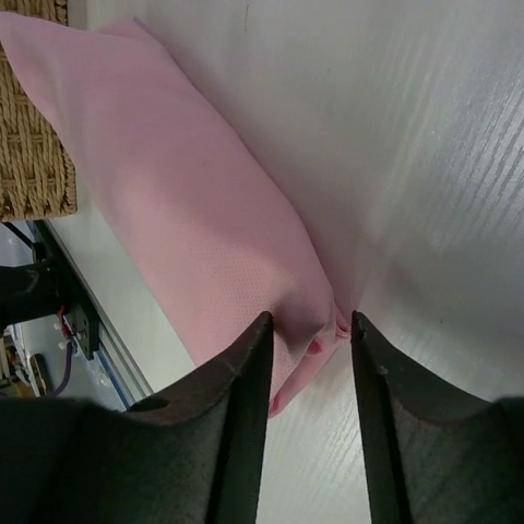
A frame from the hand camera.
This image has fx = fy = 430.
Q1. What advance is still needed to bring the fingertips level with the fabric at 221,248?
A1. About 28 mm along the axis.

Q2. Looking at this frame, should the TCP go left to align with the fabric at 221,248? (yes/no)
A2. yes

